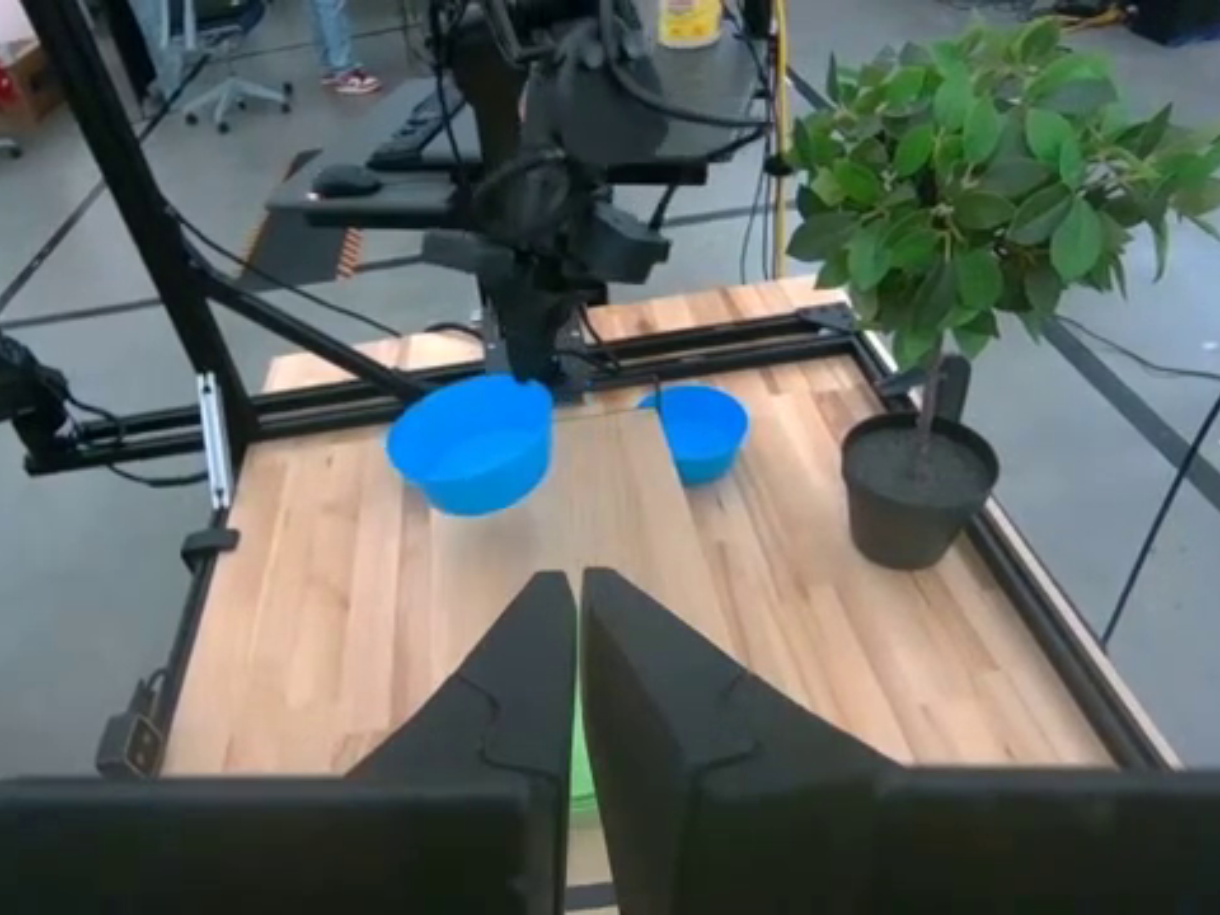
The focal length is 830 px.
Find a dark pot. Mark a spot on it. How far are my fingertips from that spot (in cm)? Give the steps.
Where the fingertips would meet: at (578, 604), depth ≈ 10.9 cm
Dark pot: at (913, 489), depth ≈ 67.7 cm
Ahead = object depth - fingertip depth = 67.7 - 10.9 = 56.8 cm
Right of the fingertips ≈ 33.2 cm
Down from the fingertips ≈ 0.3 cm
Total distance = sqrt(ahead^2 + right^2 + down^2) = sqrt(56.8^2 + 33.2^2 + 0.3^2) = 65.8 cm
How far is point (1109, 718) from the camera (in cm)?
58.4
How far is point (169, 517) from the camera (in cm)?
217.8
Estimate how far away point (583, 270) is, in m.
0.559
